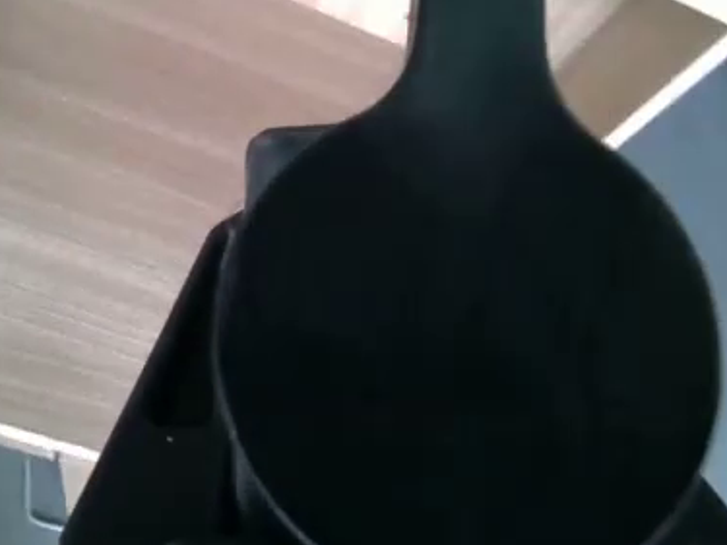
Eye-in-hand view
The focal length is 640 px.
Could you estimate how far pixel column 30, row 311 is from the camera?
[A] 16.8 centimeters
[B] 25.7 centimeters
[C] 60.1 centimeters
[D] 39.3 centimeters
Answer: D
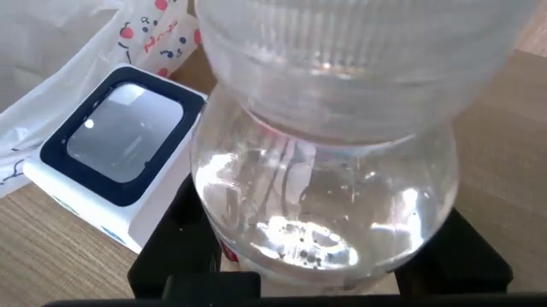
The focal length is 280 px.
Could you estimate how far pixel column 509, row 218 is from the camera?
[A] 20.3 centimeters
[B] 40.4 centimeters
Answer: A
